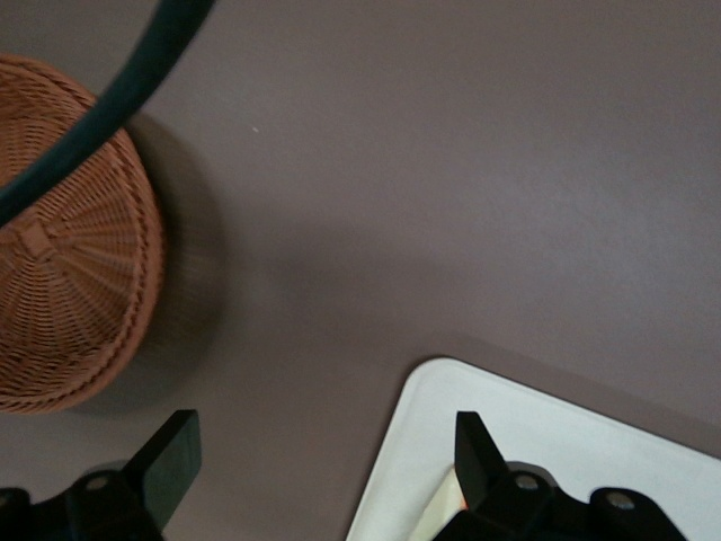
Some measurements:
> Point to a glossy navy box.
glossy navy box not found
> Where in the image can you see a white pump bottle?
not in view
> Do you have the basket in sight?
yep
